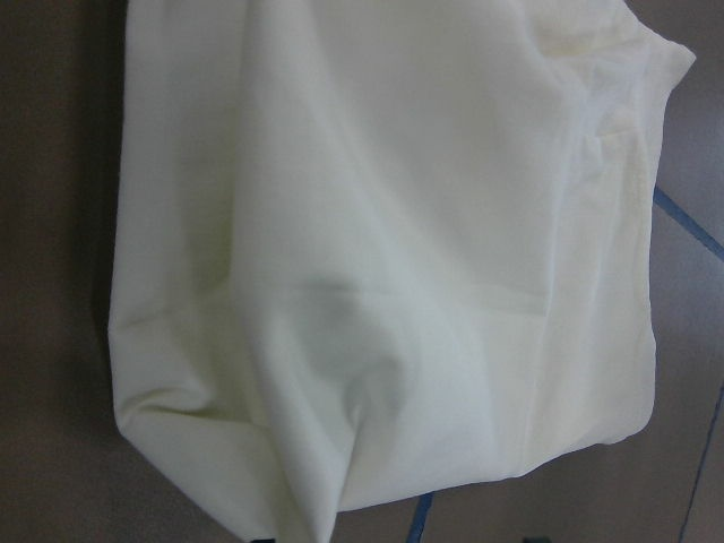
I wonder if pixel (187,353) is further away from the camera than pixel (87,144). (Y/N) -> Y
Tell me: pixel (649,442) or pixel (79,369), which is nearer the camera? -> pixel (79,369)
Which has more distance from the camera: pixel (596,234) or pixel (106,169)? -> pixel (596,234)
